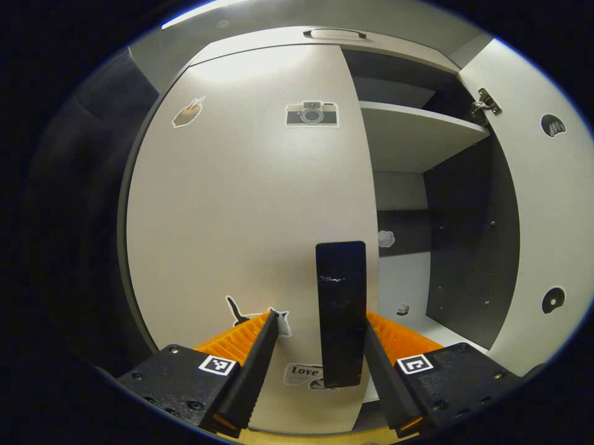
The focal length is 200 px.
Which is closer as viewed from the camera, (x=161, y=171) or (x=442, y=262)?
(x=161, y=171)

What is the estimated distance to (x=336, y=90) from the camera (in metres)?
0.158

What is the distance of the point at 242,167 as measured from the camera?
15.6cm

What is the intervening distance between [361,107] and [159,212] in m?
0.245

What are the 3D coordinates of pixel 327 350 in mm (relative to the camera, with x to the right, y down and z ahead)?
(18, 100, 108)

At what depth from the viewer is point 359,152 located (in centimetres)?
15.1

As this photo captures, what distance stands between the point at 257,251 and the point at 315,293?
58 mm

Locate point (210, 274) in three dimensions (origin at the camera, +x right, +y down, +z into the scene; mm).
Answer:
(-73, 49, 149)

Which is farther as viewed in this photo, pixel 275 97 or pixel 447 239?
pixel 447 239

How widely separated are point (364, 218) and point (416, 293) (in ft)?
1.388

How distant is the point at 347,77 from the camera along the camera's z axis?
0.160m

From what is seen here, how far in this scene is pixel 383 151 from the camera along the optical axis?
30.8 centimetres

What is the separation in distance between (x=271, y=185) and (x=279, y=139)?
0.048m

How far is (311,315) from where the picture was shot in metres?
0.141

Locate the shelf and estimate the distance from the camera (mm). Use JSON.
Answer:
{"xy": [416, 133], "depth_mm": 224}

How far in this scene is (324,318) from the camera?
0.363 ft

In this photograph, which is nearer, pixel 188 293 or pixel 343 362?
pixel 343 362

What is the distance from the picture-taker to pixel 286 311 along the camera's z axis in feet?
0.469
